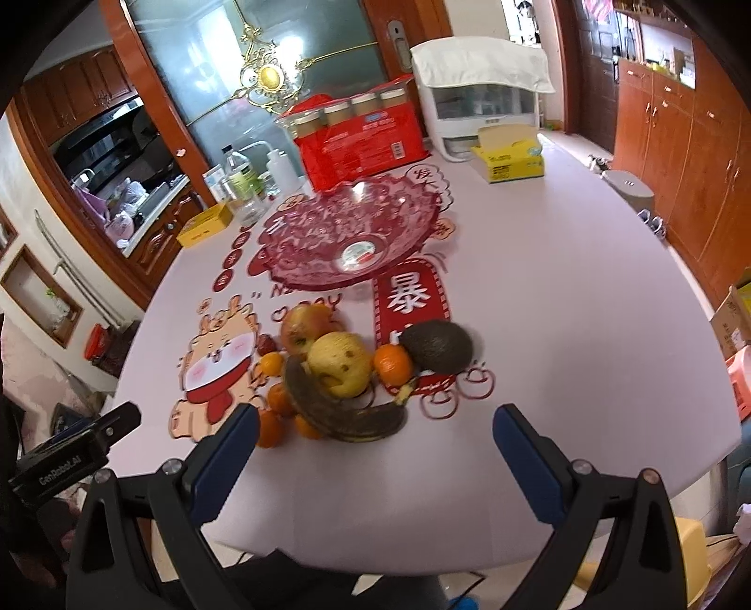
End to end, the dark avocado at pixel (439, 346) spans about 78 mm.
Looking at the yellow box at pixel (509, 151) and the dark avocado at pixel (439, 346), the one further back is the yellow box.
